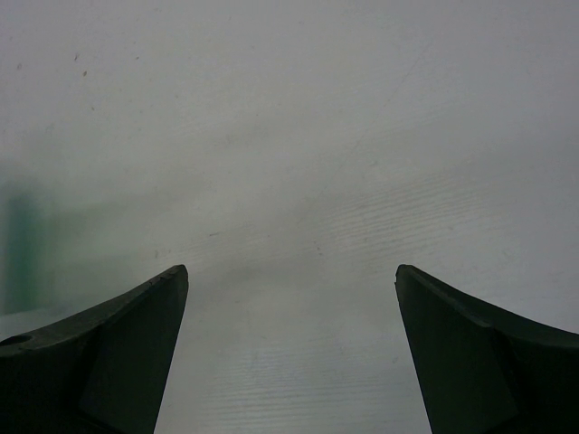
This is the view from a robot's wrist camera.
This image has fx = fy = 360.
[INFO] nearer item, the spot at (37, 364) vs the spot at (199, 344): the spot at (37, 364)
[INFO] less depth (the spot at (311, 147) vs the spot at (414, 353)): the spot at (414, 353)
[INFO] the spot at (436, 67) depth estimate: 28 centimetres
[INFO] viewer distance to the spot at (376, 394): 26 centimetres
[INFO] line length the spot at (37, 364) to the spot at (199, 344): 26 centimetres
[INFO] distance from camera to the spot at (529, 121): 25 centimetres
